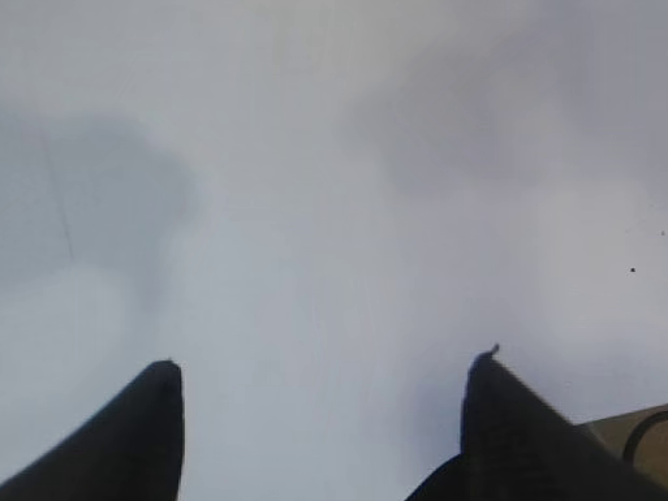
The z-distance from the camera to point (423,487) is 31.3 centimeters.
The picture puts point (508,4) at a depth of 31.0 centimeters.
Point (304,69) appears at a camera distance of 29.2 centimeters.
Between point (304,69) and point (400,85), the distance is 4.6 centimeters.
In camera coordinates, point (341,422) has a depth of 30.3 centimeters.
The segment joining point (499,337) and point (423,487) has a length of 8.0 centimeters.
